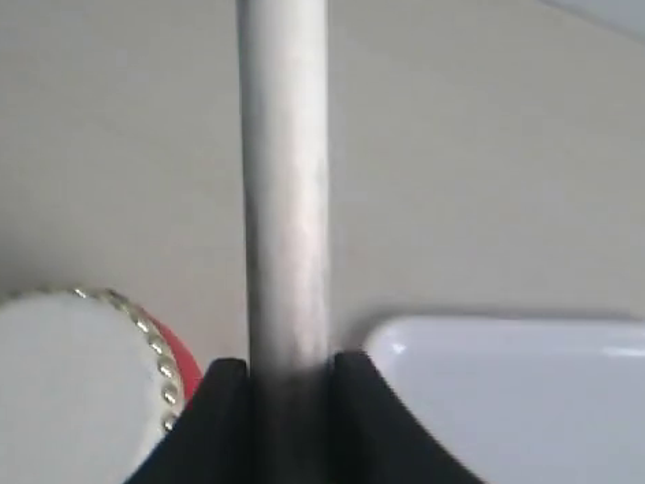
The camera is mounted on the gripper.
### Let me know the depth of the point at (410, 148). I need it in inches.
It's roughly 19.0 inches from the lens.

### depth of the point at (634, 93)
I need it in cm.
About 51.1 centimetres from the camera.

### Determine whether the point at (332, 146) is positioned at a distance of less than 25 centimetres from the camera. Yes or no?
No.

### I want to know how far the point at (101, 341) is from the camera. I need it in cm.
Depth: 29.4 centimetres.

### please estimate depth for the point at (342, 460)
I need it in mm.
About 99 millimetres from the camera.

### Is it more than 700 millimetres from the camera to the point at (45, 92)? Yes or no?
No.

